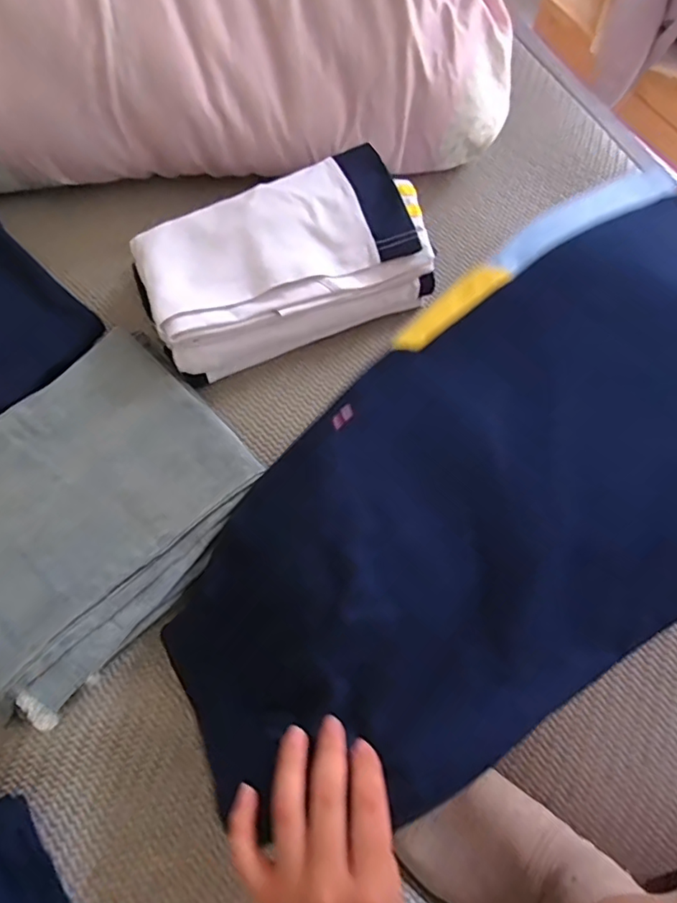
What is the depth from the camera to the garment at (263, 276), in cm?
51.8
